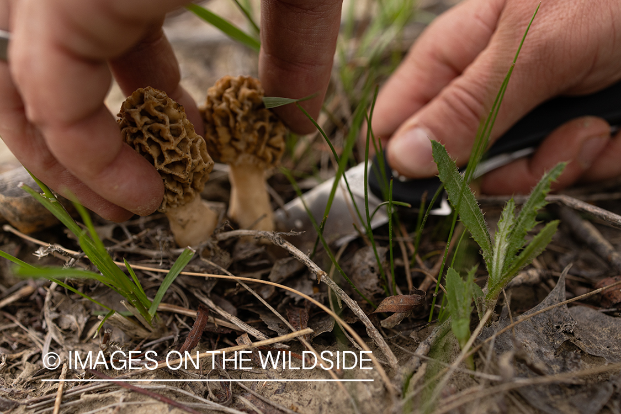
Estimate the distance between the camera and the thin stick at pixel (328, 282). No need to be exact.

It's about 16 centimeters away.

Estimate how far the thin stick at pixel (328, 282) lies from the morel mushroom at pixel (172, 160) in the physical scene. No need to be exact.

Looks like 7 centimeters.

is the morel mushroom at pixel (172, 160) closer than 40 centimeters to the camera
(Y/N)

Y

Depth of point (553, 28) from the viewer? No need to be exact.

Around 19 centimeters.

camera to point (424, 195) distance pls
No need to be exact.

Somewhere near 21 centimeters.

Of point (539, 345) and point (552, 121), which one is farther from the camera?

Point (552, 121) lies farther out.

